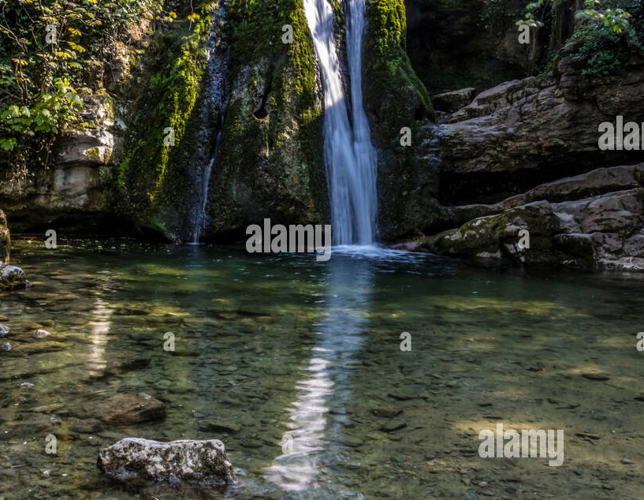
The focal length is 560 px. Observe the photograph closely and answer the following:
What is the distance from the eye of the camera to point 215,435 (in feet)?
10.5

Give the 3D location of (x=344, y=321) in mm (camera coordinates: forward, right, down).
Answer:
(6436, 245, 830)

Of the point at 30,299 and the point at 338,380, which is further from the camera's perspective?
the point at 30,299

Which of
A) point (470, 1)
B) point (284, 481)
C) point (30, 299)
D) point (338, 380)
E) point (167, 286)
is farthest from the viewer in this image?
point (470, 1)

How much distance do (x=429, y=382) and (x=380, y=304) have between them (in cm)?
316

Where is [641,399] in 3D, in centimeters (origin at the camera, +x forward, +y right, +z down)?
(414, 230, 109)

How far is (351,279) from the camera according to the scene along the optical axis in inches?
375

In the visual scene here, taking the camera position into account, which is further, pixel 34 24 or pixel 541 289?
pixel 34 24

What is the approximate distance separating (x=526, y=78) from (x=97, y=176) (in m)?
11.8

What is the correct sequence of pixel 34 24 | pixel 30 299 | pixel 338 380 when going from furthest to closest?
pixel 34 24 → pixel 30 299 → pixel 338 380

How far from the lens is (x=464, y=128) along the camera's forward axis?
15476mm

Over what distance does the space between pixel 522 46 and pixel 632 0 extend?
15.9 feet

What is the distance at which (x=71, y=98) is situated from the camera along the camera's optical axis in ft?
36.5

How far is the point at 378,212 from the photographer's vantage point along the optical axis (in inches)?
581

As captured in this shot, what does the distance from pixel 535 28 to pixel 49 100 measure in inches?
564

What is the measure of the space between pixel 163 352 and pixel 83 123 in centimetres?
967

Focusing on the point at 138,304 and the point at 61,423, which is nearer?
the point at 61,423

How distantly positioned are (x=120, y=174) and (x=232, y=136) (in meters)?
2.97

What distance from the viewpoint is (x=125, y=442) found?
274 centimetres

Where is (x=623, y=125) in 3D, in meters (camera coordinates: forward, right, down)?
(14.11, 7.22, -2.96)

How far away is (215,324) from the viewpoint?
5.92 m

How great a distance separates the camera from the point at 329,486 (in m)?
2.70

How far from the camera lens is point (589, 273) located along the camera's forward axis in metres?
11.4
